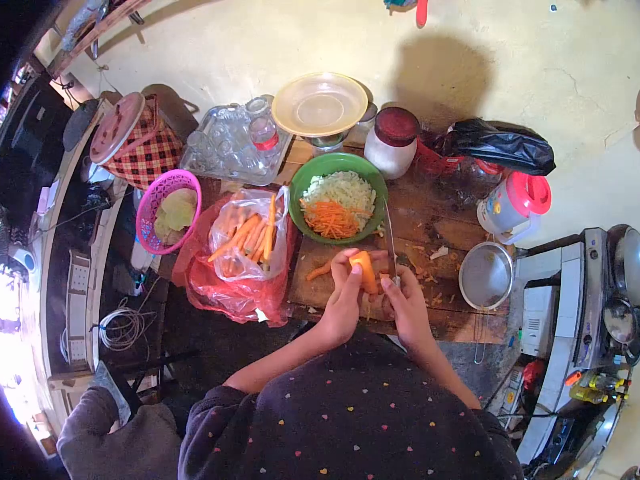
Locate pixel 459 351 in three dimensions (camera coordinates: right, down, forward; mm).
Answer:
(778, 648, 1145)

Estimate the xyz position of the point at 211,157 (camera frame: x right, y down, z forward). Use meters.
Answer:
(-0.354, -0.261, 0.704)

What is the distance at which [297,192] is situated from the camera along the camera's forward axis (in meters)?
0.637

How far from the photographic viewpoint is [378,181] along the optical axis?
60.1 centimetres

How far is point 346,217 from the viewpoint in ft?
1.940

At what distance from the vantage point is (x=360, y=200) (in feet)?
2.032

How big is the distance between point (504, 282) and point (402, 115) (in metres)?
0.507

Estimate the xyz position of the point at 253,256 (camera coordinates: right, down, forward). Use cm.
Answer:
(-17.3, 4.1, 62.2)

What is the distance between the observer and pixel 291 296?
603 millimetres

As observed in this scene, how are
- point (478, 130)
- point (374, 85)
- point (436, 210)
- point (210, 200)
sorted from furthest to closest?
point (210, 200) > point (436, 210) > point (374, 85) > point (478, 130)

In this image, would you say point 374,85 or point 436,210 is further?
point 436,210

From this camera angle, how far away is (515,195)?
41.4cm

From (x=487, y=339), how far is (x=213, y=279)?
811 millimetres

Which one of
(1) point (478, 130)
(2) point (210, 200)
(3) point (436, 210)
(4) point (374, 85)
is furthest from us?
(2) point (210, 200)

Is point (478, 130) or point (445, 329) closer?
point (478, 130)

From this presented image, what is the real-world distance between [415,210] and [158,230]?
2.474 feet

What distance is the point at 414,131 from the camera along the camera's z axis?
0.495 m

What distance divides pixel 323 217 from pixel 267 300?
248mm

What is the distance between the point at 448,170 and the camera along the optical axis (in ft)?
2.006

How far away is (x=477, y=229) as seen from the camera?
1.939 feet

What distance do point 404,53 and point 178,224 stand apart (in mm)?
710

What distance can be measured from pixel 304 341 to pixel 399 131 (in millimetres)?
465
